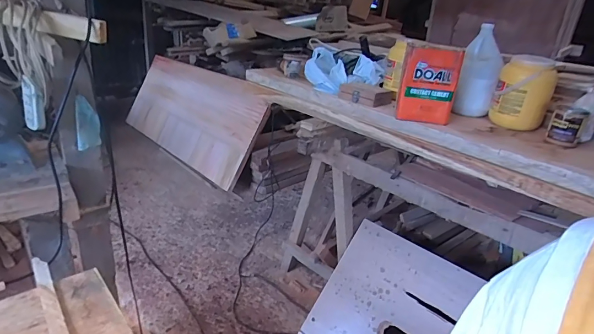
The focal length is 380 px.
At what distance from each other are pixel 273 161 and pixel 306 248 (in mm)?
706

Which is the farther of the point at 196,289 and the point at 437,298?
the point at 196,289

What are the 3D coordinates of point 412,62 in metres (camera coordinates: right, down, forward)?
(0.355, -0.321, 1.148)

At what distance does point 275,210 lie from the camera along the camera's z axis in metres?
2.500

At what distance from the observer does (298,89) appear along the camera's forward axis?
1.546 m

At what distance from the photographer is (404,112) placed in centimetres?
123.0

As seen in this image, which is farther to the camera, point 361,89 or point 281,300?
point 281,300

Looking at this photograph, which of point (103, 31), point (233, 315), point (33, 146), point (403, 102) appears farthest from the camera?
point (233, 315)

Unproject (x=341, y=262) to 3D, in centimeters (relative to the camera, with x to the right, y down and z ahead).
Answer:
(19.3, 41.3, 163.1)

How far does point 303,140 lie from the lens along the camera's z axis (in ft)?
4.683

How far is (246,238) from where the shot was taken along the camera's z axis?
2.208 metres

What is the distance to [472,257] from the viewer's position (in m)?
2.002

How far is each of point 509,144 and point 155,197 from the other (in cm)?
223.2

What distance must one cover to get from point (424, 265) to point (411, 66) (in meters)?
0.769

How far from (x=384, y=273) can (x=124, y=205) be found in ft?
5.923

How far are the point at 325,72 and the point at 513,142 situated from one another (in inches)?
29.38

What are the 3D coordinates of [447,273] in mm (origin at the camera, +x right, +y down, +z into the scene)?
(560, 396, 1400)

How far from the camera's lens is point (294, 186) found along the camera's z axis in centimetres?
279.2

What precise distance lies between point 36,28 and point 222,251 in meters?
1.491

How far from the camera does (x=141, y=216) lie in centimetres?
235.1

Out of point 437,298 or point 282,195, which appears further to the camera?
point 282,195

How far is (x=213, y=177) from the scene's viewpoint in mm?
2780

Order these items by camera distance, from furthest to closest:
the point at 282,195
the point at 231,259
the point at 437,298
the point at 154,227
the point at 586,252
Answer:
the point at 282,195 > the point at 154,227 > the point at 231,259 > the point at 437,298 > the point at 586,252
